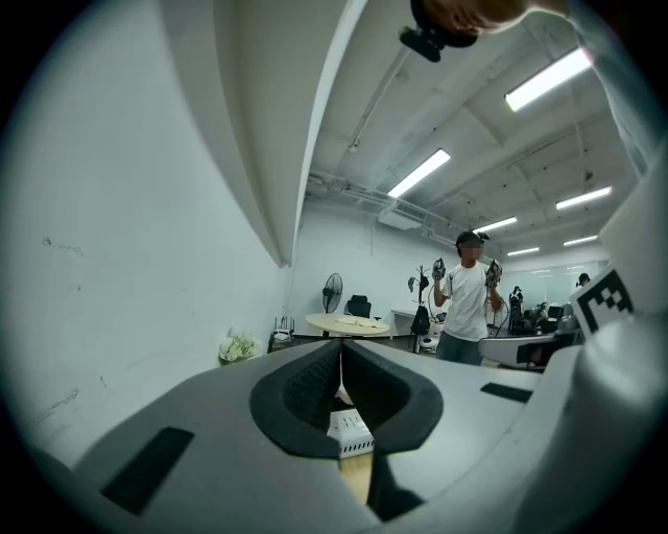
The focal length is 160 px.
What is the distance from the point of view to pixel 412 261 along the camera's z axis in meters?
3.907

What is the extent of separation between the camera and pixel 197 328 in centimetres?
26.3

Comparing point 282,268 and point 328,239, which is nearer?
point 282,268

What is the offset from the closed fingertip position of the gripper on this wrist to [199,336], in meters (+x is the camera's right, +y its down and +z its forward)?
(-0.315, 0.108, 0.161)

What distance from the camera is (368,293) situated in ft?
11.430

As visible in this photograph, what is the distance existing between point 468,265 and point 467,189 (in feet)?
9.845

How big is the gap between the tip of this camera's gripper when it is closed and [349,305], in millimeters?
3150

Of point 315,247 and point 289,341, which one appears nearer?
point 289,341

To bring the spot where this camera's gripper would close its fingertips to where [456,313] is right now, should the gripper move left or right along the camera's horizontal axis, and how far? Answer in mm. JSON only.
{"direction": "right", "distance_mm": 915}

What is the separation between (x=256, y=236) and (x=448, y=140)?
2867 mm

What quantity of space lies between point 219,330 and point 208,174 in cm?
40.9

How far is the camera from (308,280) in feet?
10.379

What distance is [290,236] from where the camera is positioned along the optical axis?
1130 mm

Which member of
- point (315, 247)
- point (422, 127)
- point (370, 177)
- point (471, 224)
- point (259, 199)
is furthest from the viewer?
point (471, 224)

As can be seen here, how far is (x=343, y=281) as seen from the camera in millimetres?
3365

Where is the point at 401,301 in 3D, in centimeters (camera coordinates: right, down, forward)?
(159.8, 91.5, 367.5)

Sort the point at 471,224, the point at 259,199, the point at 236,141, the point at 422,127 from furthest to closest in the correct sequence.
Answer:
the point at 471,224 > the point at 422,127 > the point at 259,199 > the point at 236,141

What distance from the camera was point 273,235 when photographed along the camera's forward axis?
1171 mm

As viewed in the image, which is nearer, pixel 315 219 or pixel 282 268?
pixel 282 268

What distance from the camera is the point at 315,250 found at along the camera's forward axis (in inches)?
129.21

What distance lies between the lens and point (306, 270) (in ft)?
10.423

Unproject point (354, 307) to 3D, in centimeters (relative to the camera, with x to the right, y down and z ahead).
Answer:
(36.3, 86.2, 313.5)

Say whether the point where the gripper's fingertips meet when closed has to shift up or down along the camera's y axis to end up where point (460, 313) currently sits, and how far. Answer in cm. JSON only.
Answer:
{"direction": "down", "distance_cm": 31.4}

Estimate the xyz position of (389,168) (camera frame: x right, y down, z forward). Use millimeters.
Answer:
(873, -1589, 2277)

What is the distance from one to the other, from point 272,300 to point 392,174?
9.177 feet

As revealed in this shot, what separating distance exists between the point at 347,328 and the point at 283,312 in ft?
6.225

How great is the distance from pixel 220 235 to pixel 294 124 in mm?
313
